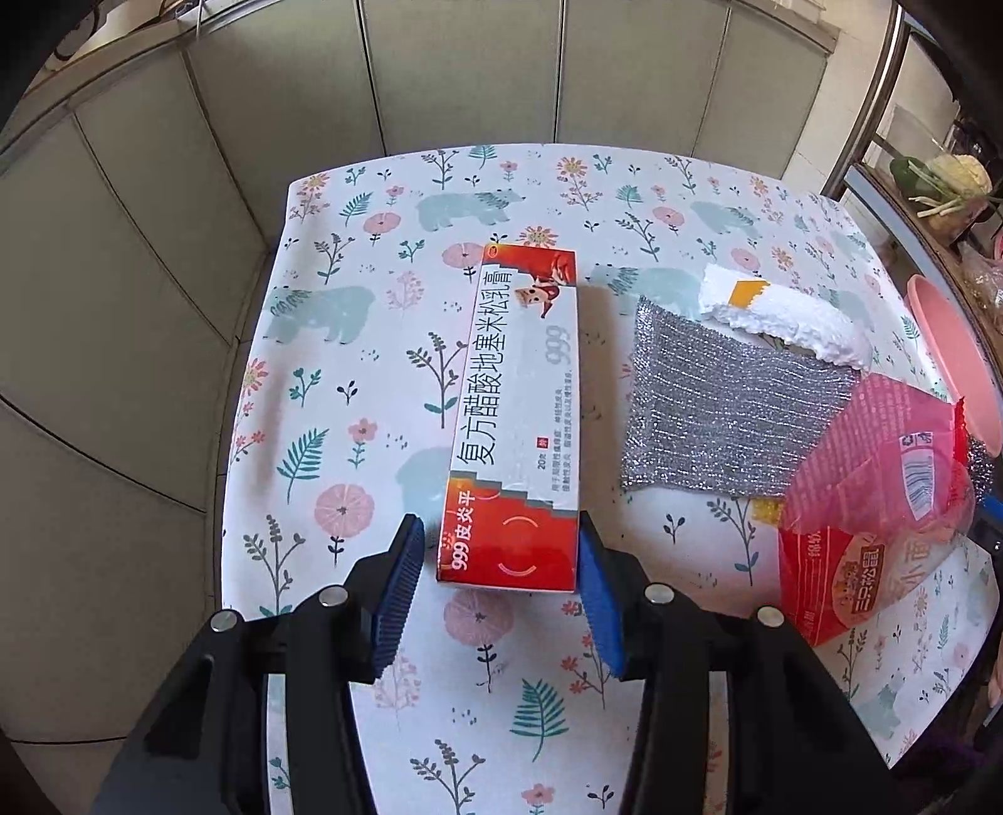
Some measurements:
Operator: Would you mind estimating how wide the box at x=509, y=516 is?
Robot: About 3.8 cm
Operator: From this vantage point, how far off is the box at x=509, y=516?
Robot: About 11.0 cm
